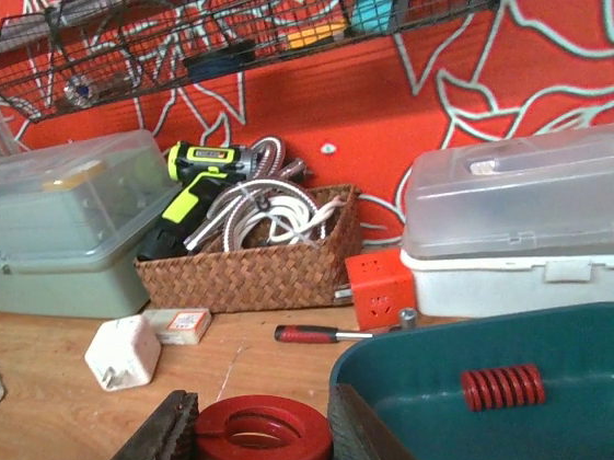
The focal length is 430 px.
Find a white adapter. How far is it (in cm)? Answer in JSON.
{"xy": [122, 356], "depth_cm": 43.5}
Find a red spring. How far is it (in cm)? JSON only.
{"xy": [512, 386], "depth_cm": 31.2}
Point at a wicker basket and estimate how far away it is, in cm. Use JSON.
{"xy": [291, 276], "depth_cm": 46.9}
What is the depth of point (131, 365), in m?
0.44
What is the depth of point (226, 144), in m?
0.64
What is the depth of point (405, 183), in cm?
56.3
